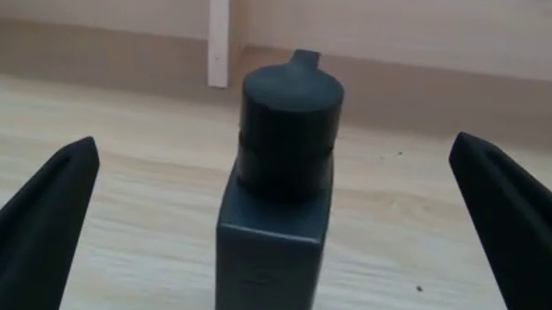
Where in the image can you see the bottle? (274, 266)
